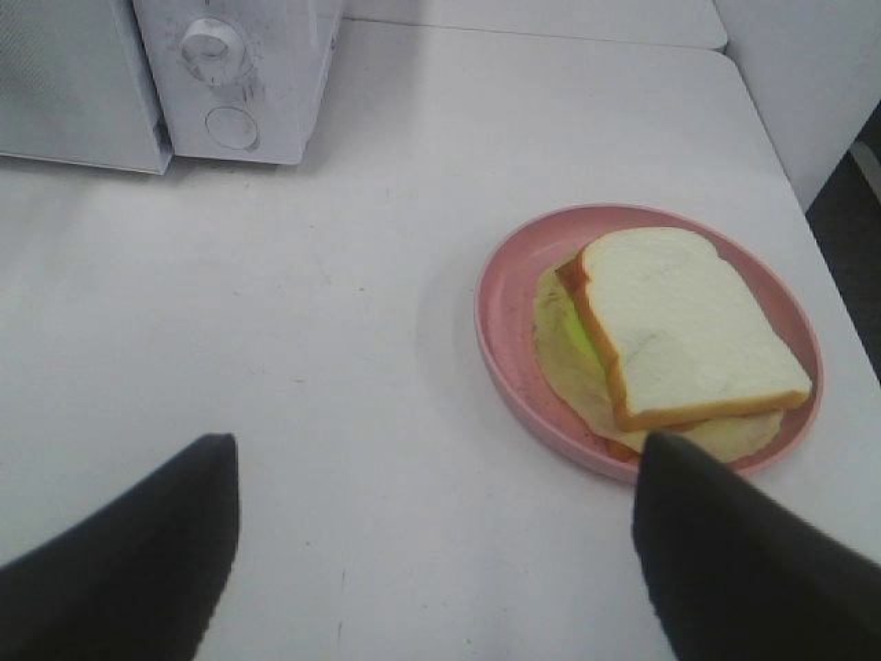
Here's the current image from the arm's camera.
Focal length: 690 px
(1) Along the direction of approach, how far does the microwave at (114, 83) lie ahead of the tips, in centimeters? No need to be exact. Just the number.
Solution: 39
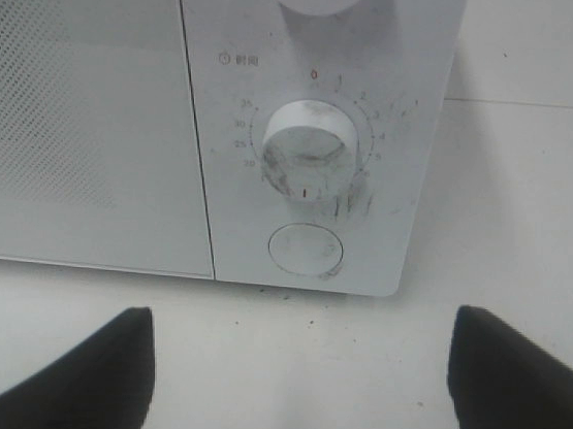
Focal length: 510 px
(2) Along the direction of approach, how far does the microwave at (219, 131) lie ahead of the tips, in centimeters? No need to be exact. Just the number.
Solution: 10
